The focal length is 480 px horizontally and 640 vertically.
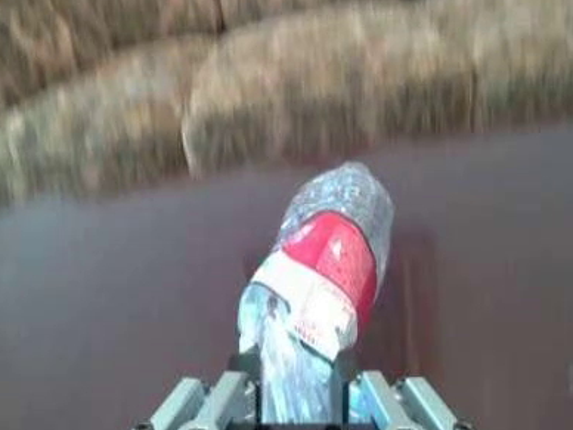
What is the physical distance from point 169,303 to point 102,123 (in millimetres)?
675

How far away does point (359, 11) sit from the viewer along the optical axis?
1.300 meters

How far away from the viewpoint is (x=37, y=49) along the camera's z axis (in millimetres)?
1183

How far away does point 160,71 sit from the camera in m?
1.166

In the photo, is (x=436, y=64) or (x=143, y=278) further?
(x=436, y=64)

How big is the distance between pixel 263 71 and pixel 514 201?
0.646 meters

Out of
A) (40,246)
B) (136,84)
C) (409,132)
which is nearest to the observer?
(40,246)

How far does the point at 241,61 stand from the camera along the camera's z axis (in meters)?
1.108

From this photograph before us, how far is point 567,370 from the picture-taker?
288 mm

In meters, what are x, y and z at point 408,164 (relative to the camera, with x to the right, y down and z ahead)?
(0.126, -0.039, 0.508)

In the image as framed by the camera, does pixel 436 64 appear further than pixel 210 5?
No

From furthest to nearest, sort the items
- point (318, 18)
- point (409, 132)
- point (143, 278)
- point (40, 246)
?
point (318, 18) → point (409, 132) → point (40, 246) → point (143, 278)

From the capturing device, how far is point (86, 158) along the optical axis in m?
0.967

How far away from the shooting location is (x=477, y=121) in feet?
2.995

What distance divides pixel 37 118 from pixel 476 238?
3.143ft

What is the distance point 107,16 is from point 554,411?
1470 millimetres

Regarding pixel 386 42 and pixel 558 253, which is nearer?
pixel 558 253

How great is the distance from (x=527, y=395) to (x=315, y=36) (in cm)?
94.2

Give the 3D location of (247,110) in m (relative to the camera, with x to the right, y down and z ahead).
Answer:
(-0.076, -0.152, 0.931)

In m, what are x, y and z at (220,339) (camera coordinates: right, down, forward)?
(-0.050, 0.070, 0.361)

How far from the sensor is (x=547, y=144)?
499 millimetres

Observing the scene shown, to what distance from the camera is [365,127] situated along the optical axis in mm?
913

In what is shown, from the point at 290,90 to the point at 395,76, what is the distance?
0.647ft
